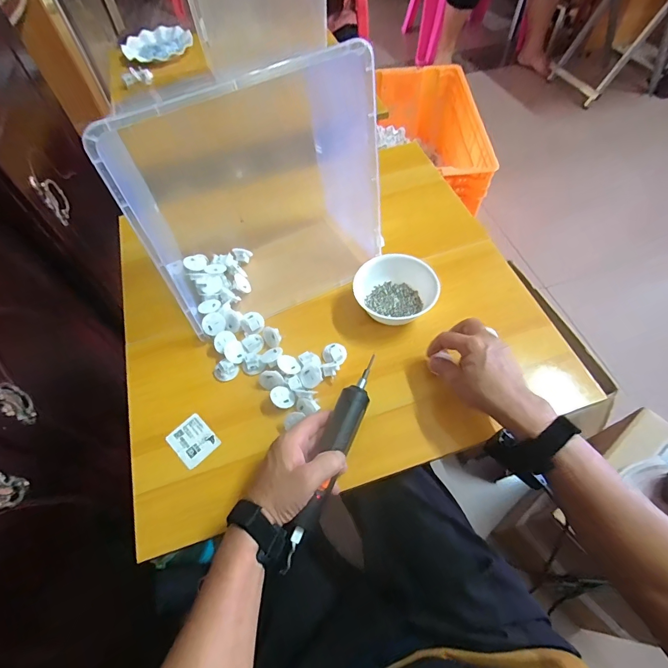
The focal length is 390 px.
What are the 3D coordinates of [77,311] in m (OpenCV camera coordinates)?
(-0.456, -0.037, 0.685)

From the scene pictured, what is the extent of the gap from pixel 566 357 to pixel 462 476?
48.1 centimetres

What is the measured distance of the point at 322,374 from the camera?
51.3cm

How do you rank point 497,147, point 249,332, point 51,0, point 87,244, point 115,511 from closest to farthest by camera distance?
point 249,332 < point 115,511 < point 87,244 < point 51,0 < point 497,147

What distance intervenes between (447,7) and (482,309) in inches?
60.68

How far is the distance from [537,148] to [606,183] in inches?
13.77

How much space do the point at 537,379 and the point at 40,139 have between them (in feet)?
2.869

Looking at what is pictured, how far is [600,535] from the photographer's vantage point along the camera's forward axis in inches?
13.71

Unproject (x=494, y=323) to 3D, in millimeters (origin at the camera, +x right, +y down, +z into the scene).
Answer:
(253, -15, 611)

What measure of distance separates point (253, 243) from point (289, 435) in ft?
1.139

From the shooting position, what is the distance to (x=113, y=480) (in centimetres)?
64.6

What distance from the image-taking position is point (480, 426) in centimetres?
48.2

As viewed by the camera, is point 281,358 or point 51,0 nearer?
point 281,358

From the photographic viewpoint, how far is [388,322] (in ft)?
1.834

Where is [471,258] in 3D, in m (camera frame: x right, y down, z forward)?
(0.223, -0.121, 0.634)

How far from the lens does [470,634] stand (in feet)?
1.316

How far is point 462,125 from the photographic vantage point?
1200mm

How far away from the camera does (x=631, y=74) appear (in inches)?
57.54

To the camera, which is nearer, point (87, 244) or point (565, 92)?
point (87, 244)

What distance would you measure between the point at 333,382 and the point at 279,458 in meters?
0.150

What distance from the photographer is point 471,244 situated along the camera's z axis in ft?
2.068

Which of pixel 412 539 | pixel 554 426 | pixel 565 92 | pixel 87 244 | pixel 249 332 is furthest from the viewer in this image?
pixel 565 92

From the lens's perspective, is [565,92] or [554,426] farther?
[565,92]
